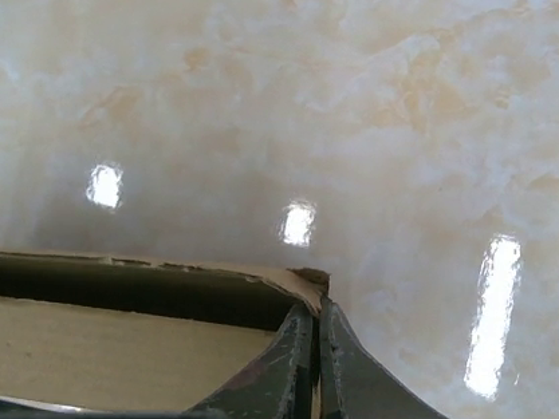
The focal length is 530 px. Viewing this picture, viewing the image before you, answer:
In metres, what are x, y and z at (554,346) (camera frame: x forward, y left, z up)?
(0.256, -0.143, -0.071)

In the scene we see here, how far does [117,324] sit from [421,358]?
0.551 feet

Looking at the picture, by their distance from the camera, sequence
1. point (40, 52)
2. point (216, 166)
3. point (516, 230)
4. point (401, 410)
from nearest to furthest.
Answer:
1. point (401, 410)
2. point (516, 230)
3. point (216, 166)
4. point (40, 52)

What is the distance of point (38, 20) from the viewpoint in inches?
12.41

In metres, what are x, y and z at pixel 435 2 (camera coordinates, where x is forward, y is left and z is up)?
(0.277, -0.083, 0.110)

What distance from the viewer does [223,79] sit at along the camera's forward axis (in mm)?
295

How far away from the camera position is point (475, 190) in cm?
26.8

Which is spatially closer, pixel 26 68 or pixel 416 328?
pixel 416 328

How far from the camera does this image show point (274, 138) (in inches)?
11.34

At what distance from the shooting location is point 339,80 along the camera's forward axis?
0.284 metres

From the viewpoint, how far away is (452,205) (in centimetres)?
27.0

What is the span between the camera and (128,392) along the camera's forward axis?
6.14 inches

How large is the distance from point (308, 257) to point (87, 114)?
0.147 m

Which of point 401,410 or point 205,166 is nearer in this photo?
point 401,410

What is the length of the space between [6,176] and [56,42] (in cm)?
8.1

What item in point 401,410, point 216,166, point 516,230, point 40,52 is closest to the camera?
point 401,410

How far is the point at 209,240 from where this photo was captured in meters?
0.291

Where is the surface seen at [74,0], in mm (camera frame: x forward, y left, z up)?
(312, 114, 116)

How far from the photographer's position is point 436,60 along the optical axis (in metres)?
0.275

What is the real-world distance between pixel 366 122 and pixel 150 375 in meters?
0.177

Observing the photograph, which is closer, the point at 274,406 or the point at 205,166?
the point at 274,406

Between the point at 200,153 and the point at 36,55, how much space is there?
0.362ft

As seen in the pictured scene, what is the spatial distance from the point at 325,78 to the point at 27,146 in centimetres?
17.2
